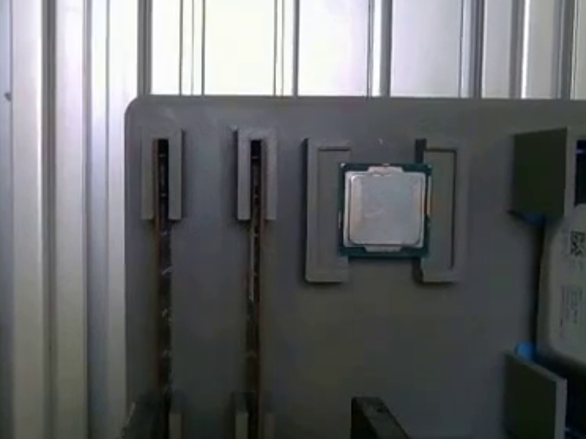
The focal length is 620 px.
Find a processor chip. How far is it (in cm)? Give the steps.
Position in the image: (386, 197)
Opposite edges: (385, 164), (385, 255)
Apparent size = 255 - 164 = 91 px
Actual size ≈ 3.6 cm
Depth = focal length * actual size / apparent size = 620 * 3.6 / 91 = 24.5 cm
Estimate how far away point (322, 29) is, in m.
0.26
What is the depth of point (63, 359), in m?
0.26
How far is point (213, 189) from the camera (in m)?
0.25
